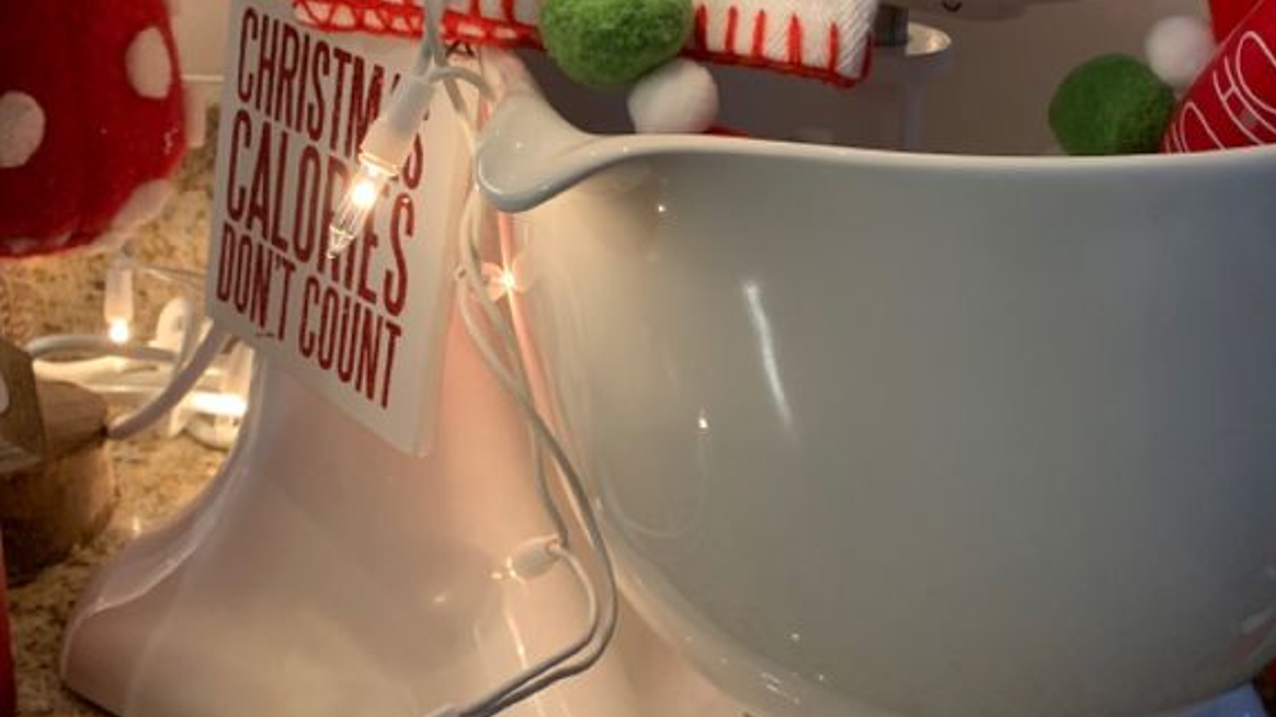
Prompt: Identify whichever of the paper gift tag at column 297, row 201 and the white stand mixer at column 851, row 352 lies farther from the camera.
Response: the paper gift tag

Prompt: The length of the paper gift tag at column 297, row 201 is what, in centimeters? Roughly is fine.
Response: 12 cm

Prompt: From where this photo was taken, how far away is the white ceramic bowl at column 980, row 413, in centimeters? Roughly is fine.
Response: 53 cm

Prompt: In this image, is the paper gift tag at column 297, row 201 narrower than 4 cm? (yes/no)
Response: no

Prompt: Next, the distance between the paper gift tag at column 297, row 201 and the white ceramic bowl at column 980, row 413. Answer in centimeters. Roughly is fine.
Response: 23 cm

